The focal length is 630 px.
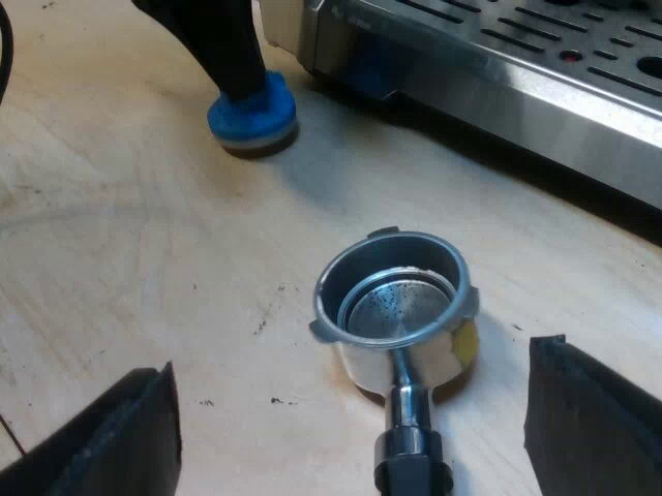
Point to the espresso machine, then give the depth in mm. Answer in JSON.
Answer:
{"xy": [497, 62], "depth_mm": 307}

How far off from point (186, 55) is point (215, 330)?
0.24m

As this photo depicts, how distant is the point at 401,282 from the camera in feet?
0.86

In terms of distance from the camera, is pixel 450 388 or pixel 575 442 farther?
pixel 450 388

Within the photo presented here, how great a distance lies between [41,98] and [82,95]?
26 millimetres

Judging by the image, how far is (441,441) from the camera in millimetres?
212

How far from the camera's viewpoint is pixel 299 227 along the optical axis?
316 mm

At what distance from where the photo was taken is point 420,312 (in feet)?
0.82

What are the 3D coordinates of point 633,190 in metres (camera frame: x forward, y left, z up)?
(0.279, -0.128, 0.030)

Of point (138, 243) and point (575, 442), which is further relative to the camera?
point (138, 243)

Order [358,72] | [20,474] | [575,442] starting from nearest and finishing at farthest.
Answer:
[20,474] < [575,442] < [358,72]

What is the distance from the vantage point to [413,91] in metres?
0.34

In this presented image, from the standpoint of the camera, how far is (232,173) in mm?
349

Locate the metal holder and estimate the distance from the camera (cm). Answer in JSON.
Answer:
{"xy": [397, 300], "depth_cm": 25.6}

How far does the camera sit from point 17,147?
37.7 cm

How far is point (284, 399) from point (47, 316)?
119mm

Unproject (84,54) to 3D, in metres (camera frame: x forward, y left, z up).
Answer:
(0.451, 0.181, 0.145)

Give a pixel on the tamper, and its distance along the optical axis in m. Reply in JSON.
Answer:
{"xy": [251, 112], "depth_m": 0.344}

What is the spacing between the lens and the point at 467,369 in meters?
0.25
